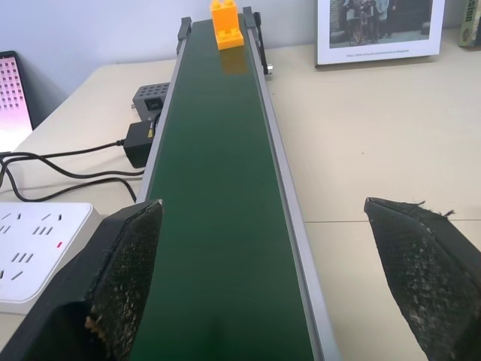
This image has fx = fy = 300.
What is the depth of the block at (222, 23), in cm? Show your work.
Physical size ~ 3.4 cm
Edge pixels: (213, 26), (238, 20)
Size in the image = sqrt((238 - 213)**2 + (26 - 20)**2) = 26 px
Distance from the camera = focal length * physical size / size in the image = 300 * 3.4 / 26 = 39.2 cm
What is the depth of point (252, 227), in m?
0.168
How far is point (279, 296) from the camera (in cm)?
13.6
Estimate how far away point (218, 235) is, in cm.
16.7
